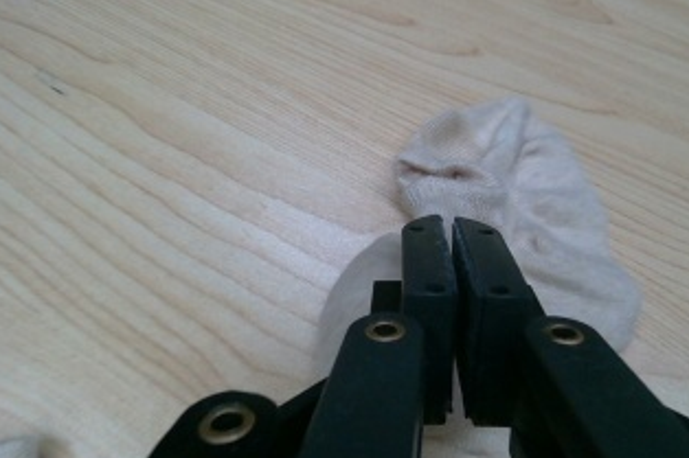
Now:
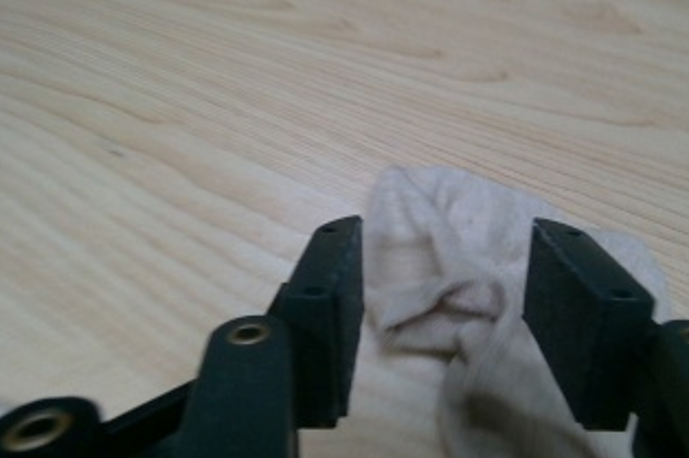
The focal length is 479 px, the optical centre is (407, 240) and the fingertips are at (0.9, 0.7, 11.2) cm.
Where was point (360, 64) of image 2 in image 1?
[330, 25]
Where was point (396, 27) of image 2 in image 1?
out of view
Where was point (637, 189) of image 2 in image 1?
[595, 175]
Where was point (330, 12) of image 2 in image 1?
out of view
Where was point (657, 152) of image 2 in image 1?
[617, 141]
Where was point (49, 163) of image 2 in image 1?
out of view
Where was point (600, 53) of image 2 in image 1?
[571, 39]
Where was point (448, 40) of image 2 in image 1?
[423, 10]
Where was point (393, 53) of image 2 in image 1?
[365, 17]
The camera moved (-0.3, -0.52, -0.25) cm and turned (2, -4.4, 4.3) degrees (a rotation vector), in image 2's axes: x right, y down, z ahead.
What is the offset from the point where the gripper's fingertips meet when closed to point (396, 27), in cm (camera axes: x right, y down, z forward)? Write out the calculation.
In image 1: out of view, so can't triangulate
Depth by eye ≈ 23.3 cm
Right of the camera = (x − centre x) × depth ÷ focal length = (396 − 407) × 23.3 ÷ 479 = -0.5 cm
Down from the camera = (y − centre y) × depth ÷ focal length = (27 − 240) × 23.3 ÷ 479 = -10.4 cm
Offset = (right, down, depth) − fingertips = (-0.5, -10.4, 23.3) − (0.9, 0.7, 11.2) = (-1.4, -11.1, 12.1) cm
Between the fingers? no
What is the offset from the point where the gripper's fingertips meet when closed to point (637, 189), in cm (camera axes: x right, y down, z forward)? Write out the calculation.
In image 1: (595, 175)
Lens distortion: small
Corrected for the turn = (595, 175) rotated by (-2, 4.4, -4.3) degrees = (633, 174)
Disparity in y = 174 − 189 = -15 px
Pixels from centre = 174 − 240 = -66 px
Depth = (focal length × move down − pixels from centre × move ahead) ÷ disparity = (479 × (-0.52) − (-66) × (-0.25)) ÷ (-15) = (-249.08 − 16.5) ÷ (-15) = -265.58 ÷ (-15) = 17.7 cm
Right of the camera = (x − centre x) × depth ÷ focal length = (637 − 407) × 17.7 ÷ 479 = 8.5 cm
Down from the camera = (y − centre y) × depth ÷ focal length = (189 − 240) × 17.7 ÷ 479 = -1.9 cm
Offset = (right, down, depth) − fingertips = (8.5, -1.9, 17.7) − (0.9, 0.7, 11.2) = (7.6, -2.6, 6.5) cm
Between the fingers? no
